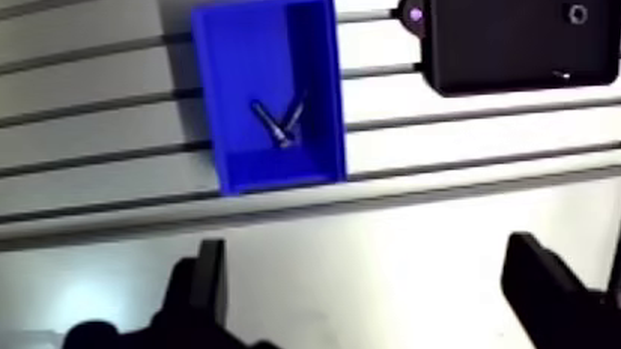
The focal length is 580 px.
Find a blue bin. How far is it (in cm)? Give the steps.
Location: (268, 56)
Edge pixels: (205, 101), (339, 83)
Size in pixels = √((339 − 205)² + (101 − 83)²) = 135 px
True size ≈ 10.1 cm
Depth = focal length × true size / size in pixels = 580 × 10.1 / 135 = 43.4 cm
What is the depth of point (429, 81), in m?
0.490
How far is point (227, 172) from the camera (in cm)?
45.8
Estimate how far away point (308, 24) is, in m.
0.448
